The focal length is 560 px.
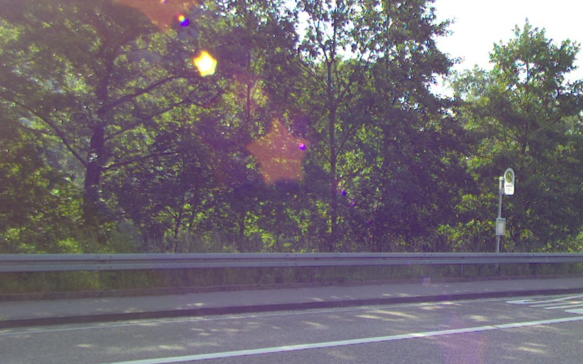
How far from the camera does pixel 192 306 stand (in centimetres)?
1071

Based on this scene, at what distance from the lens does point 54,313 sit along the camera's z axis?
386 inches

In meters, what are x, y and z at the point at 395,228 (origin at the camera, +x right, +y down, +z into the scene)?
(3.83, 1.61, 20.39)

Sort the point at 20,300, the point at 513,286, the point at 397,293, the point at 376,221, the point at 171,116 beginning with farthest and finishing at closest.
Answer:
1. the point at 171,116
2. the point at 376,221
3. the point at 513,286
4. the point at 397,293
5. the point at 20,300

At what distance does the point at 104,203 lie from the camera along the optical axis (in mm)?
16513

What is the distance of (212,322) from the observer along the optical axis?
9.60m

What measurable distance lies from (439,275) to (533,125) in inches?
321

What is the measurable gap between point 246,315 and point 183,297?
1847mm

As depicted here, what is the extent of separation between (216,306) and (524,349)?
5902mm

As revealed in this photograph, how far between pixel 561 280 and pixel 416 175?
5.94 meters

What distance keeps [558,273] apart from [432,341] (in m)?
11.2

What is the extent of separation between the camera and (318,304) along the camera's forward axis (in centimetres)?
1165

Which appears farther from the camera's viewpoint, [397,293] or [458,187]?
[458,187]

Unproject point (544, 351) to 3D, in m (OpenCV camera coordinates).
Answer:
(3.36, 2.15, 6.90)

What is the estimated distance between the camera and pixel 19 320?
948cm

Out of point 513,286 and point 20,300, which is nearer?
point 20,300

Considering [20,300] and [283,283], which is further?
[283,283]

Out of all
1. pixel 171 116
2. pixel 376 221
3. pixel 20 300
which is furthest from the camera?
pixel 171 116

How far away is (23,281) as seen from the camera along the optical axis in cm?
1119

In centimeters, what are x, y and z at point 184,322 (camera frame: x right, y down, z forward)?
(-174, 224, 953)

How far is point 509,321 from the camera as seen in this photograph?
9.36m

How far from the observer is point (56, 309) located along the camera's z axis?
10.1 metres

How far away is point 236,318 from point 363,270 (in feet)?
16.6
